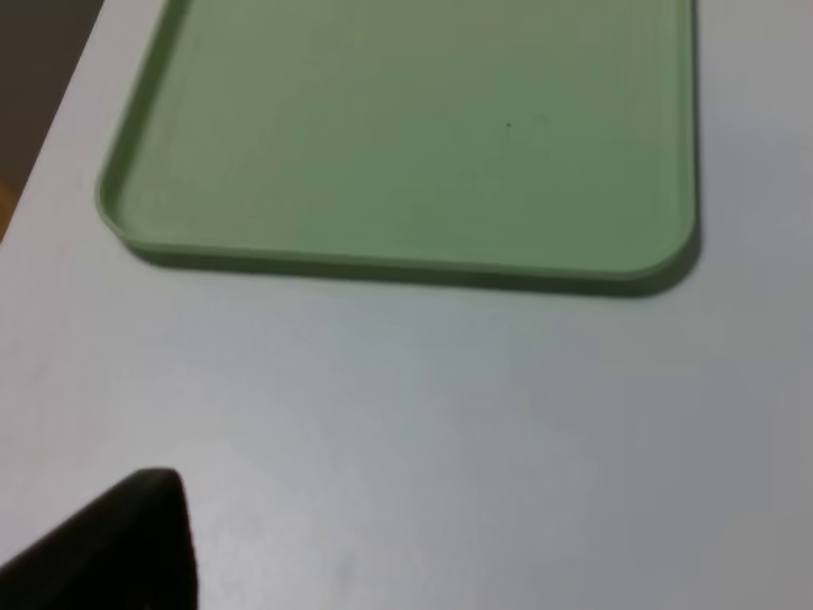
the tray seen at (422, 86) lateral offset from jaws:
1.5 inches left
camera range to the tray:
16.1 inches
